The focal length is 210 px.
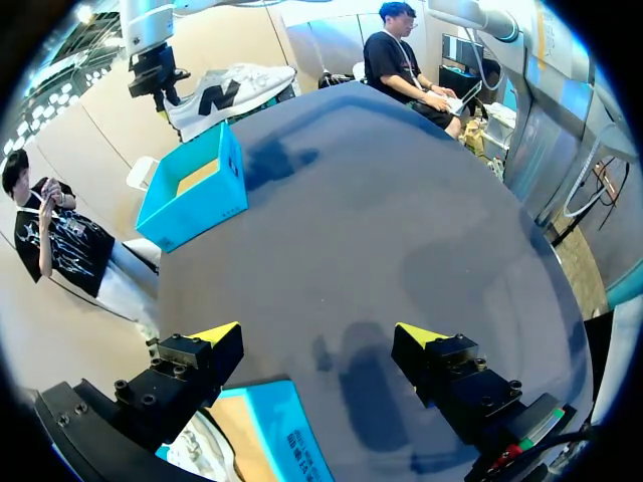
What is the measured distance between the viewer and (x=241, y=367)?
1.076 feet

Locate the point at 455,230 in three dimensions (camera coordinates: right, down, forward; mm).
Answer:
(274, -31, 365)

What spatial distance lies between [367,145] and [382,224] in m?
0.279

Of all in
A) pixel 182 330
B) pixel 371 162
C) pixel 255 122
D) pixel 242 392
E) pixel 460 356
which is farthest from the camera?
pixel 255 122

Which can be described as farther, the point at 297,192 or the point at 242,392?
the point at 297,192

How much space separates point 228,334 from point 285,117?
0.879m

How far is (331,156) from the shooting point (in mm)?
551

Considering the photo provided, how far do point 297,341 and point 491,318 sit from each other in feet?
1.148

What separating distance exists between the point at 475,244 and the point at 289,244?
1.259 feet

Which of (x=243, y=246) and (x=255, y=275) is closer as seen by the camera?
(x=255, y=275)

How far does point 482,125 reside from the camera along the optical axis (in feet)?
4.095

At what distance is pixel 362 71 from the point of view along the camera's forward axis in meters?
1.112

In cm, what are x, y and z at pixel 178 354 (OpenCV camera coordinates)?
(-5.4, 4.2, 6.0)

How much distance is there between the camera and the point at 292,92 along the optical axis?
57.33 inches

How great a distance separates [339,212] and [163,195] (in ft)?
1.976

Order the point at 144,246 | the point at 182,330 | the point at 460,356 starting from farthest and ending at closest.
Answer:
the point at 144,246, the point at 182,330, the point at 460,356

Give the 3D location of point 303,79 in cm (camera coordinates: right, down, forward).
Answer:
(-16.4, -175.2, 173.4)

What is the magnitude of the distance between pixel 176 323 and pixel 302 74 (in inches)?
93.00

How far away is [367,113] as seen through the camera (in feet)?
2.103

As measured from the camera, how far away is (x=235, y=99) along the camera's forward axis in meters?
0.319

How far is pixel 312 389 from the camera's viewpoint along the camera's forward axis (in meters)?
0.289

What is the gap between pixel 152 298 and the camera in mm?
889

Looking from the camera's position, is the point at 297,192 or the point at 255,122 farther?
the point at 255,122
